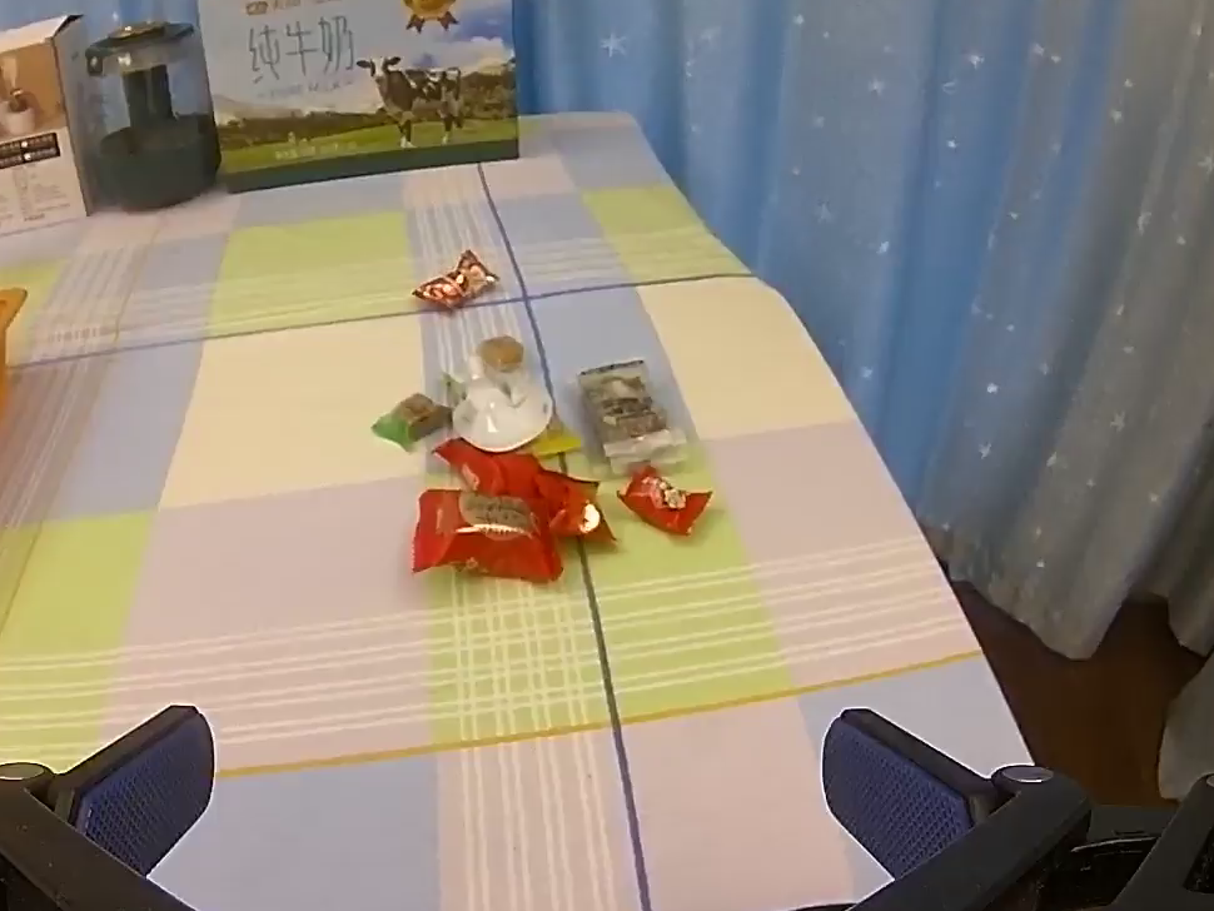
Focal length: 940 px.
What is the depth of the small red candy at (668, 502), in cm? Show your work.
Physical size ≈ 3.8 cm
Endpoints: (627, 485), (699, 516)
Apparent size = sqrt((699 - 627)^2 + (516 - 485)^2) = 78 px
Distance = focal length * physical size / apparent size = 940 * 3.8 / 78 = 45.8 cm
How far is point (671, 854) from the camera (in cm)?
32.4
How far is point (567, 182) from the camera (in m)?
0.786
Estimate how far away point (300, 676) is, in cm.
39.4
